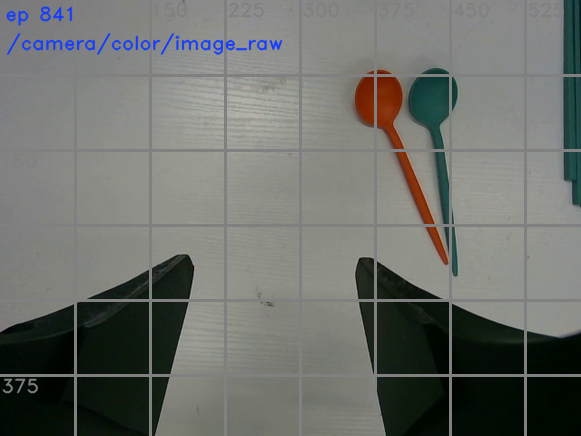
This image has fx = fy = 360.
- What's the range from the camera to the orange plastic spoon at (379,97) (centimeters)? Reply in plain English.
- Close to 28.7cm.
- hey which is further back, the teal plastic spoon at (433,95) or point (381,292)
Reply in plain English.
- Looks like the teal plastic spoon at (433,95).
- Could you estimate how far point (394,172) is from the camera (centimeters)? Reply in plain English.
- Point (394,172) sits about 30.4cm away.
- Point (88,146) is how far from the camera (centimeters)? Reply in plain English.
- About 29.8cm.
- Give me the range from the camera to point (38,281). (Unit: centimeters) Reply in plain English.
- Close to 30.3cm.
